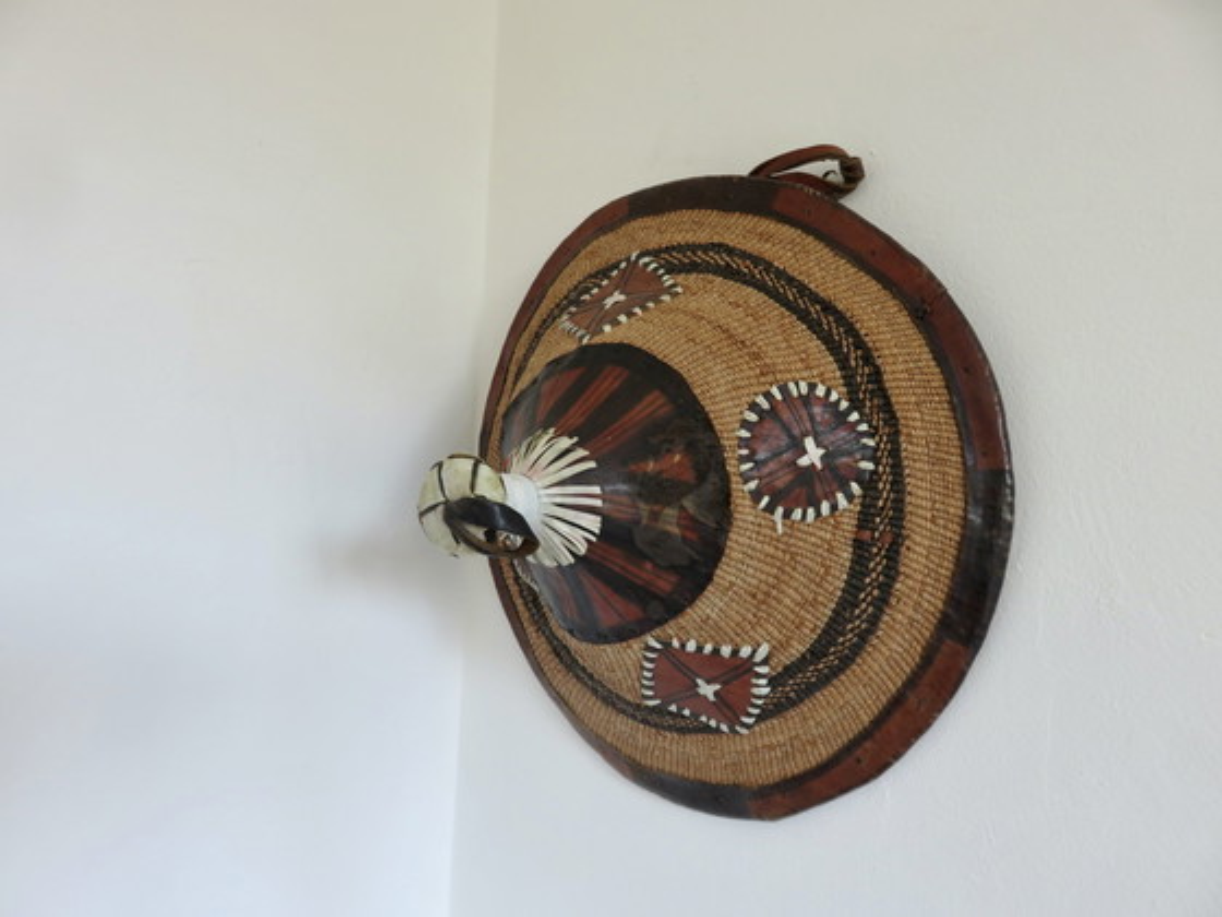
[INFO] the woven straw hat at pixel (743, 487) measured width: 0.447m
